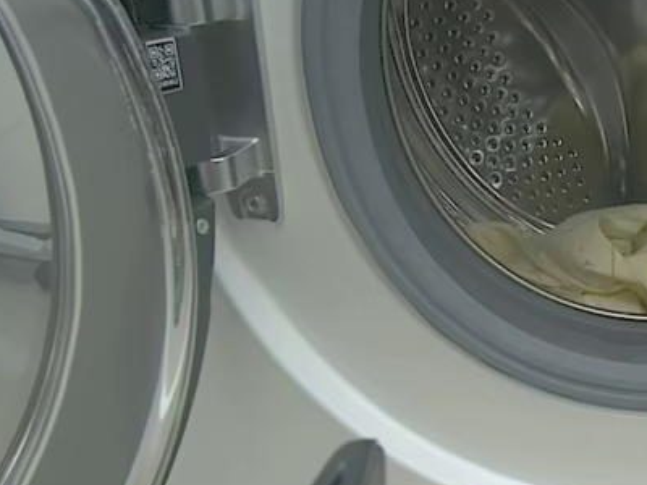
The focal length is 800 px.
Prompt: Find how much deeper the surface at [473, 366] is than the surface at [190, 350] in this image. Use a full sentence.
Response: The distance from the camera to the surface at [473, 366] exceeds that to the surface at [190, 350] by 14.4 cm.

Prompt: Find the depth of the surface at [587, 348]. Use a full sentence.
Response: Looking through the camera, the surface at [587, 348] is about 39.2 cm away.

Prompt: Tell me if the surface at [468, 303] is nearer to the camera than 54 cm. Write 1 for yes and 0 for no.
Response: 1

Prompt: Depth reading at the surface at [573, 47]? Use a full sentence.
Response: The surface at [573, 47] appears at a camera distance of 63.7 cm.

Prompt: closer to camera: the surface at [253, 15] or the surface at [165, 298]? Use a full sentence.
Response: From the camera's viewpoint, the closer of the surface at [253, 15] and the surface at [165, 298] is the surface at [165, 298].

